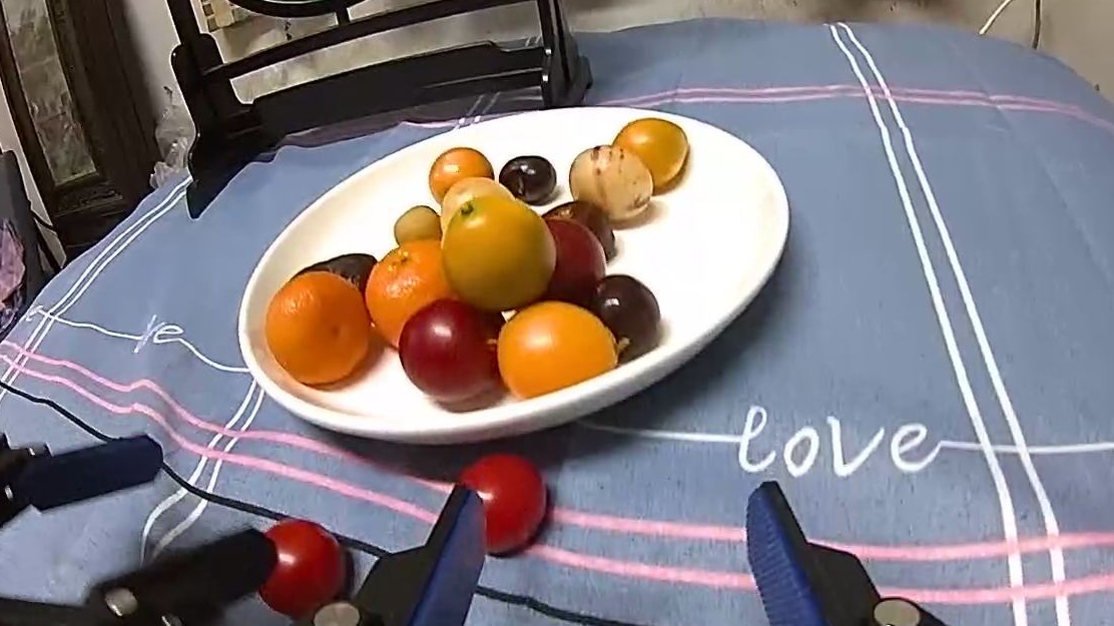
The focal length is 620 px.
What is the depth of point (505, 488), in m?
0.177
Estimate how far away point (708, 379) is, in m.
0.222
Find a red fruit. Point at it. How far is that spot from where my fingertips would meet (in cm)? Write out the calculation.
Where the fingertips would meet: at (624, 512), depth ≈ 12.9 cm
Red fruit: at (514, 495), depth ≈ 17.6 cm
Ahead = object depth − fingertip depth = 17.6 − 12.9 = 4.7 cm
Right of the fingertips ≈ -3.2 cm
Down from the fingertips ≈ 0.8 cm
Straight-line distance = √(ahead² + right² + down²) = √(4.7² + (-3.2)² + 0.8²) = 5.7 cm
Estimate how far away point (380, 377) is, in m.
0.241
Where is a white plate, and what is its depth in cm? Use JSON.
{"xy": [708, 241], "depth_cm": 27.4}
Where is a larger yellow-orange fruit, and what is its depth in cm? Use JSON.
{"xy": [319, 328], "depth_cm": 21.7}
